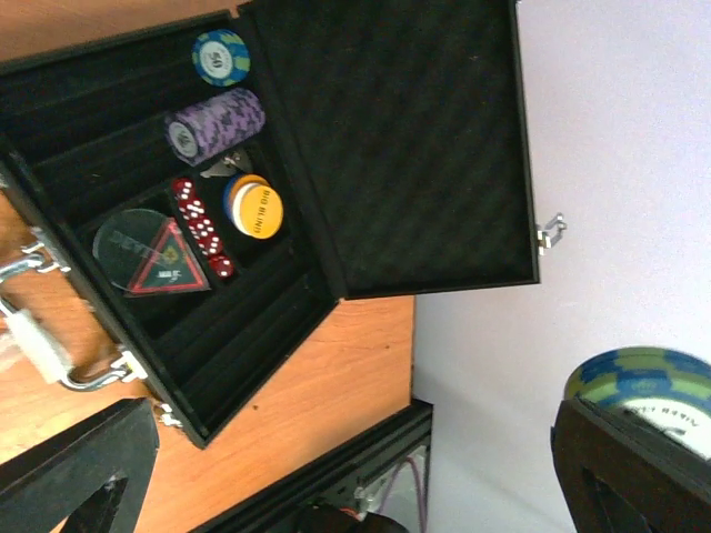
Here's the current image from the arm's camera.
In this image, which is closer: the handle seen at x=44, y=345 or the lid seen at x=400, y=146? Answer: the handle
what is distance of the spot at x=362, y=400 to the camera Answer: 23.2 in
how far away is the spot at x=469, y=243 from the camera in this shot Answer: 16.4 in
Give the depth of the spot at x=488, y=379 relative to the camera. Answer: 27.3 in
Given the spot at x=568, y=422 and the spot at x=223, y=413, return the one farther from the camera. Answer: the spot at x=223, y=413
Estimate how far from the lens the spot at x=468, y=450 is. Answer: 28.4 in
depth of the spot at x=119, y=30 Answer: 12.1 in
